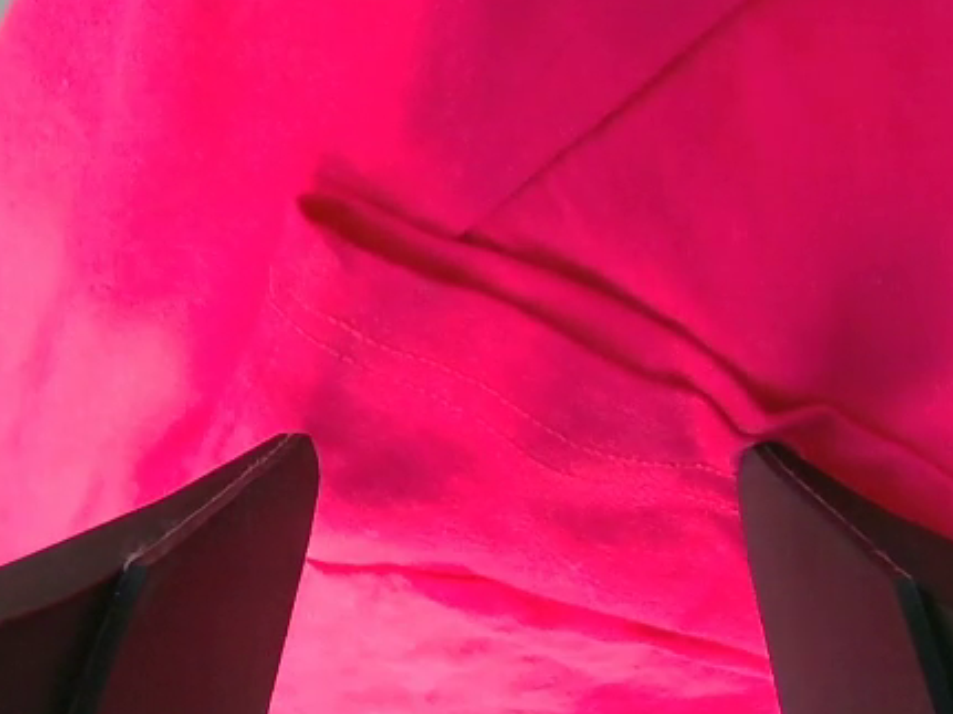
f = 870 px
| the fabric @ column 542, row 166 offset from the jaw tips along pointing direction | 2.8 centimeters. |
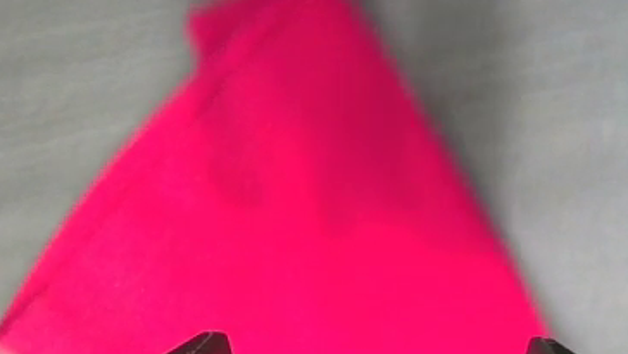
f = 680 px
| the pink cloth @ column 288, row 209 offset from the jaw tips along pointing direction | 4.6 centimeters. |
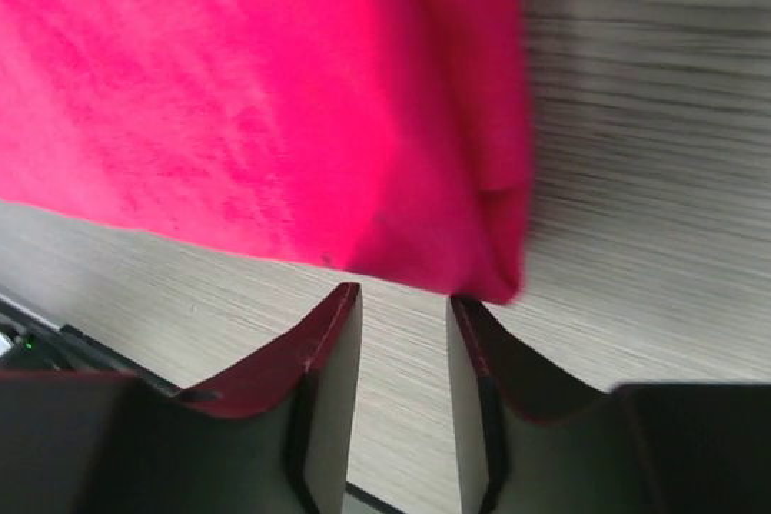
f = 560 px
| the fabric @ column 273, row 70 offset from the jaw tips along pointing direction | 1.3 centimeters. |
